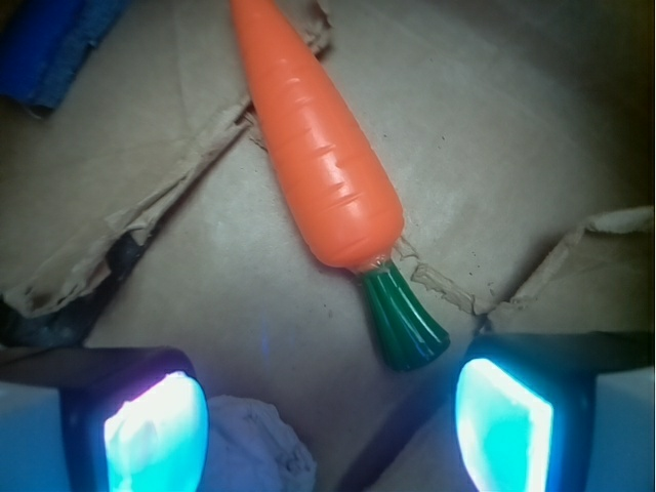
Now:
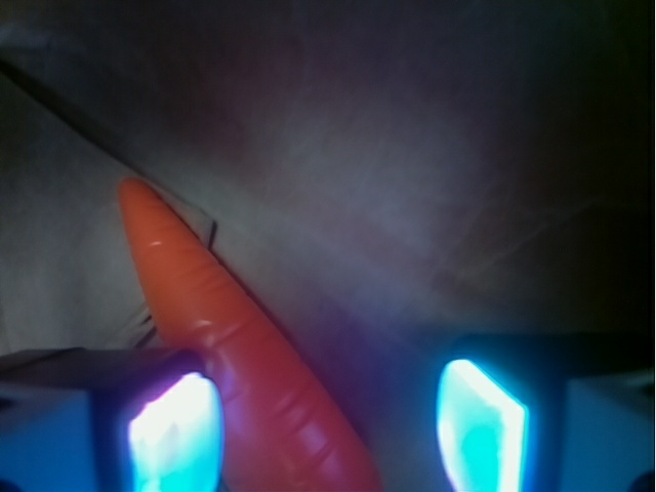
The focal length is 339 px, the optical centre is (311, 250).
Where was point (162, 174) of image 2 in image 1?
out of view
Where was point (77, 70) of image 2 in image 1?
out of view
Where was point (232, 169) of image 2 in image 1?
out of view
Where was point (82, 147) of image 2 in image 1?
out of view
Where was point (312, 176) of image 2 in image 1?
out of view
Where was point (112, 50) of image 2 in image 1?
out of view
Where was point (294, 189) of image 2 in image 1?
out of view
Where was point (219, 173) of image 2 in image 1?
out of view
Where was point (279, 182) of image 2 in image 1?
out of view
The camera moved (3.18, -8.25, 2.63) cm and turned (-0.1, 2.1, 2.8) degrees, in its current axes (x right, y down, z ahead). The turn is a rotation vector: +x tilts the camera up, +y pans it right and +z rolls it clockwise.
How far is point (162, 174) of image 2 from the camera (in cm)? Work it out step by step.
Same point in image 1: out of view, so can't triangulate
Depth ≈ 8.7 cm
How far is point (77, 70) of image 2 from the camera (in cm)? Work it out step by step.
Same point in image 1: out of view, so can't triangulate
Depth ≈ 8.5 cm
